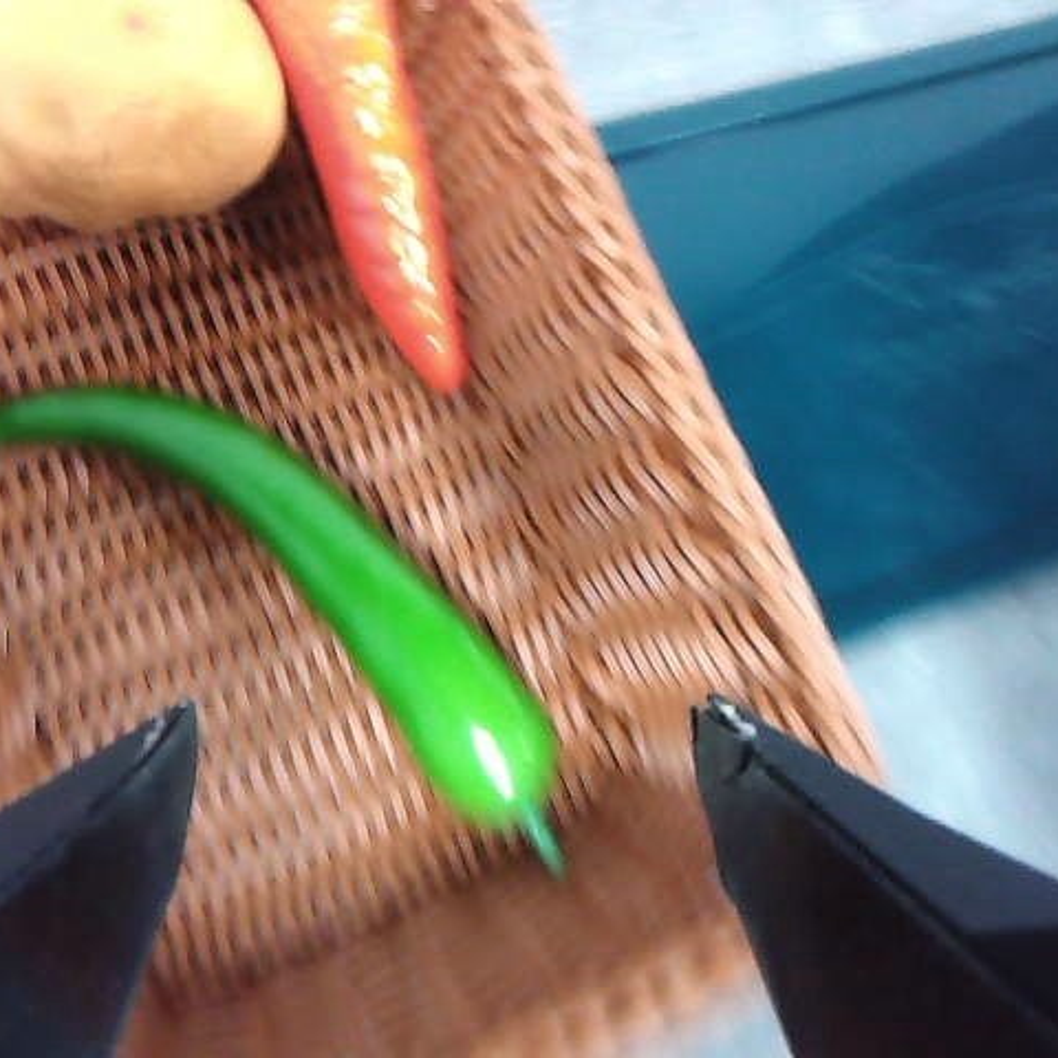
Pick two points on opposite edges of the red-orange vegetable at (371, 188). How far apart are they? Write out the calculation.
Real span ≈ 2.7 cm
Edges: (327, 205), (431, 167)
Apparent span = √((431 − 327)² + (205 − 167)²) = 111 px
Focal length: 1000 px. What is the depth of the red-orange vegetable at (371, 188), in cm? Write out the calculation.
Distance from the camera = focal length × real span / apparent span = 1000 × 2.7 / 111 = 24.3 cm
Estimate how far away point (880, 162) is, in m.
0.318
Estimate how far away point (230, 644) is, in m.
0.249
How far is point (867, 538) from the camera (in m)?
0.290
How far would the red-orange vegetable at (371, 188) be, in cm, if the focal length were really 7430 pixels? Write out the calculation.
Distance from the camera = focal length × real span / apparent span = 7430 × 2.7 / 111 = 180.7 cm
